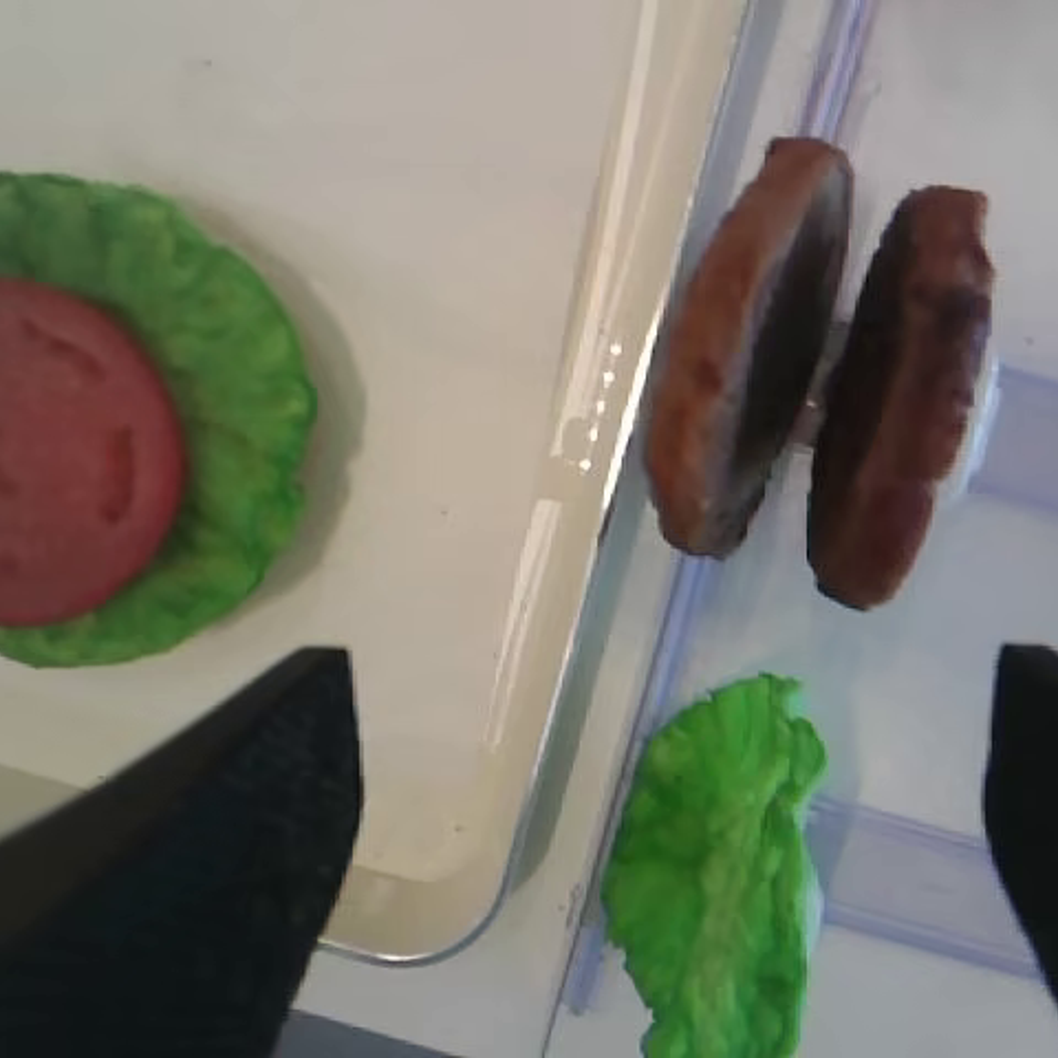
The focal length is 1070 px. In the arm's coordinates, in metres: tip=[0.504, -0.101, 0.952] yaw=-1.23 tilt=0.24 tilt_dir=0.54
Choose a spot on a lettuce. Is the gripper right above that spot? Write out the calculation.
Lettuce: at (710, 882)
Going straight down, the gripper lands at: (691, 551)
Error right in the picture ~ 0.005 m
Error up in the picture ~ -0.094 m
Picture right, in the arm's axes = (cos(yaw), sin(yaw)) = (cos(-1.23), sin(-1.23)) = (0.334, -0.942)
Picture up, in the arm's axes = (-sin(yaw), cos(yaw)) = (0.942, 0.334)
Move = error right * picture right + error up * picture up = 0.005 * (0.334, -0.942) + (-0.094) * (0.942, 0.334) = (-0.087, -0.036) m
Target = tip + move = (0.504, -0.101) + (-0.087, -0.036) = (0.417, -0.137) m
Distance to move = sqrt((-0.087)**2 + (-0.036)**2) = 0.094 m
Lined up (within 0.02 m)? 0.094 >= 0.02, so no
